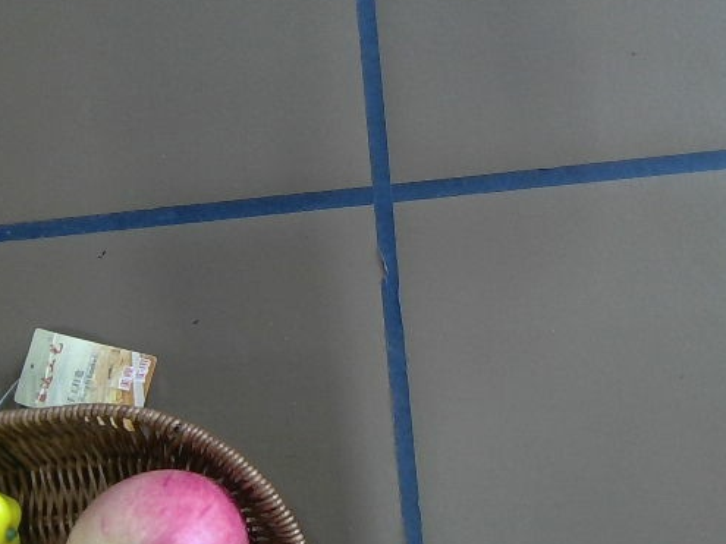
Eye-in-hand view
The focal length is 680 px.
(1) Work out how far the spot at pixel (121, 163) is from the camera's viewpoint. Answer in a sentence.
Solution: The camera is separated from the spot at pixel (121, 163) by 385 mm.
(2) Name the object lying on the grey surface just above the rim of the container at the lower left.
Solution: A printed tag
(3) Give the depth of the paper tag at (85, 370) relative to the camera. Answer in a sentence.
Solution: The camera's distance to the paper tag at (85, 370) comes out to 377 mm.
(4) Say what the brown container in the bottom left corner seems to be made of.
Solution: Woven wicker
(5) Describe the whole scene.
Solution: A plain grey surface is divided by two strips of blue tape that cross each other. In the bottom left corner, a brown woven basket holds a rounded pink and whitish fruit-like object and part of something yellow. A printed tag lies on the surface just beyond the basket's rim.
